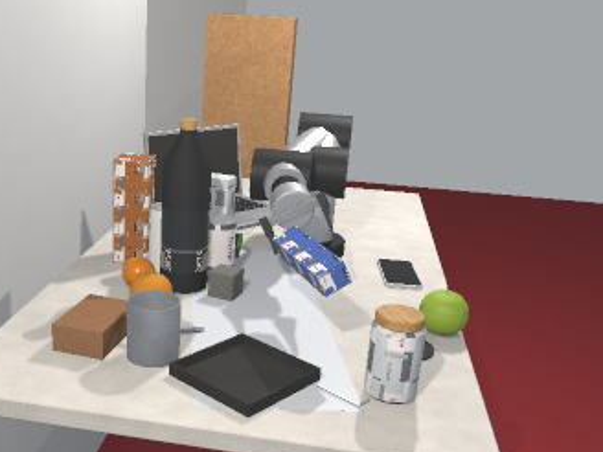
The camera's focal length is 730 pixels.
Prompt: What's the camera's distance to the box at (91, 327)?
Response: approximately 1045 mm

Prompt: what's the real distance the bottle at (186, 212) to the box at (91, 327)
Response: approximately 310 mm

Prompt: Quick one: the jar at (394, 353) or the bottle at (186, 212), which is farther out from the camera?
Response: the bottle

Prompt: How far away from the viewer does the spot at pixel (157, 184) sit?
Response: approximately 1784 mm

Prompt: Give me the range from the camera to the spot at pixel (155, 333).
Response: approximately 1026 mm

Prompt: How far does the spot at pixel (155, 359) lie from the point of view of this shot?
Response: approximately 1038 mm

